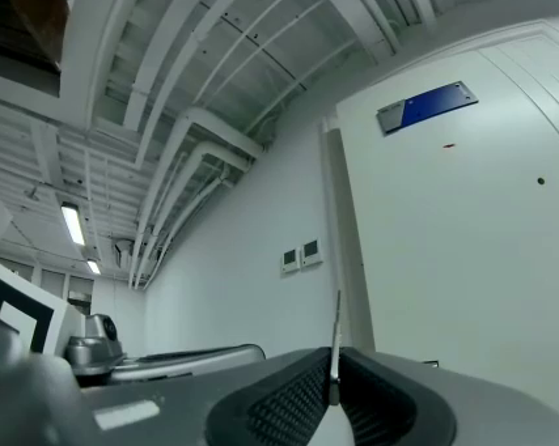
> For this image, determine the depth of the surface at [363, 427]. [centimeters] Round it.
I'd say 6 centimeters.
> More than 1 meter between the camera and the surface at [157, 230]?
Yes.
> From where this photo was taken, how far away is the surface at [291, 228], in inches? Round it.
The camera is 31 inches from the surface at [291, 228].
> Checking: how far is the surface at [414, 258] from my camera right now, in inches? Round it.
Estimated at 13 inches.
